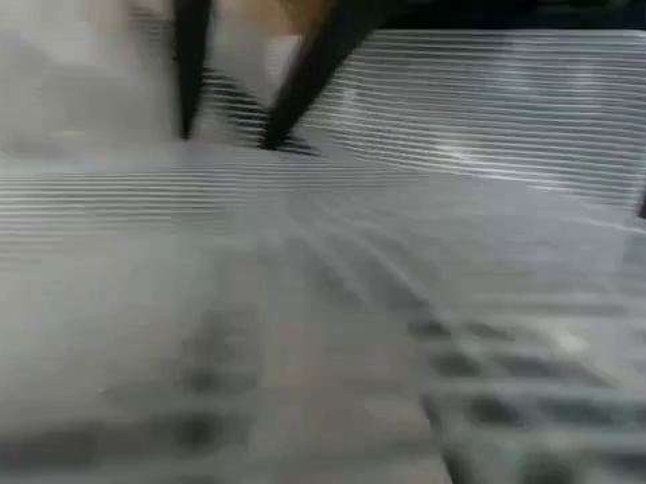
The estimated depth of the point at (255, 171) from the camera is 15.0 cm.
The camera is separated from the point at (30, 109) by 13.7 cm.
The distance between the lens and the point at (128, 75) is 15.5 cm.
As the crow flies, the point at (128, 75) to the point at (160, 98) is 1.7 cm.
